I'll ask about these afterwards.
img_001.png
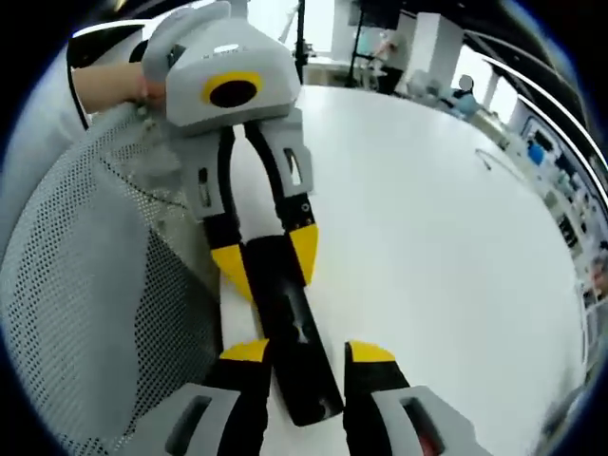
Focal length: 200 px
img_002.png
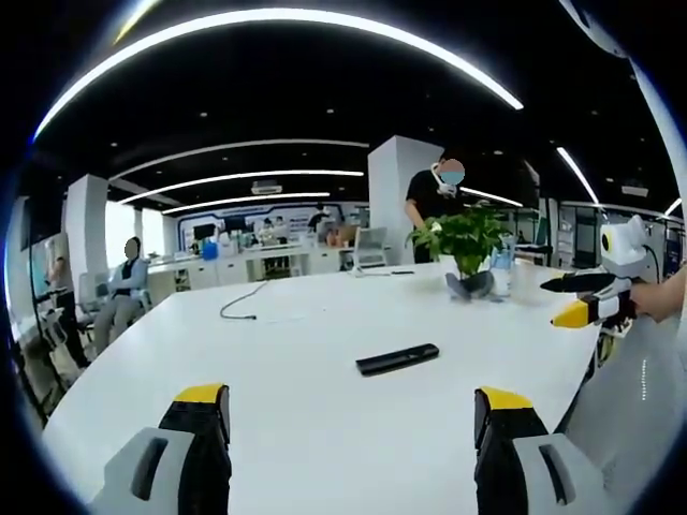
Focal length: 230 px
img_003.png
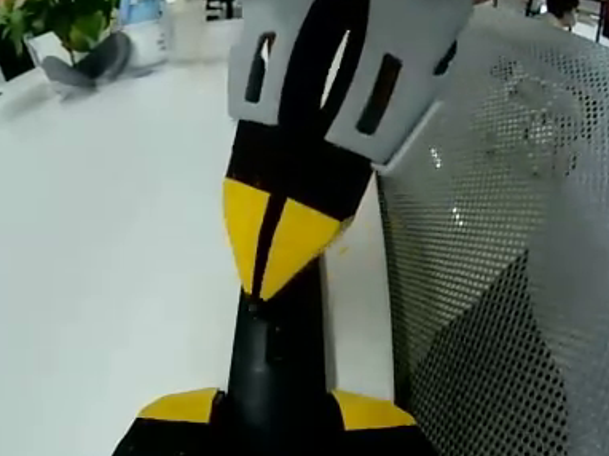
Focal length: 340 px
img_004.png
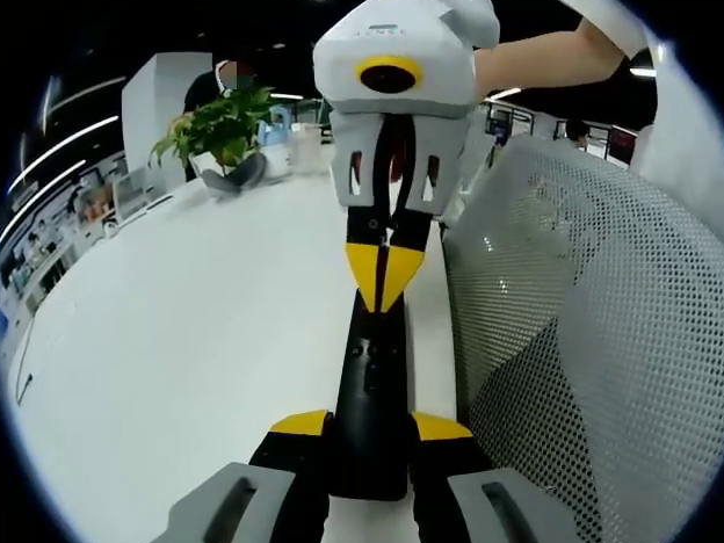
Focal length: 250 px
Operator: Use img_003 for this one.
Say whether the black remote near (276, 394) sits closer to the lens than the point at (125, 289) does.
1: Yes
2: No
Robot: 1: Yes
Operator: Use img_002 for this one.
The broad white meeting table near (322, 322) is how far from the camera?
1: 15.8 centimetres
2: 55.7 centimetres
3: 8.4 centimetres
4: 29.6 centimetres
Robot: 2: 55.7 centimetres
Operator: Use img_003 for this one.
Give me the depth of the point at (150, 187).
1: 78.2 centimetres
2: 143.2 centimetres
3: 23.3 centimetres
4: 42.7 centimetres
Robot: 3: 23.3 centimetres
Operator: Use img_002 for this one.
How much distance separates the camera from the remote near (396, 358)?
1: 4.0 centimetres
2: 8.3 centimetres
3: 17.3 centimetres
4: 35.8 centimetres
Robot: 4: 35.8 centimetres
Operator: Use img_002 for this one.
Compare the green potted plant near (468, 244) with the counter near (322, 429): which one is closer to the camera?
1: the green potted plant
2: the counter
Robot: 2: the counter
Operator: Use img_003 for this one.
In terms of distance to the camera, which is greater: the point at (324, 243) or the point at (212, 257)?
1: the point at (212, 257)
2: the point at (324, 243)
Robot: 1: the point at (212, 257)
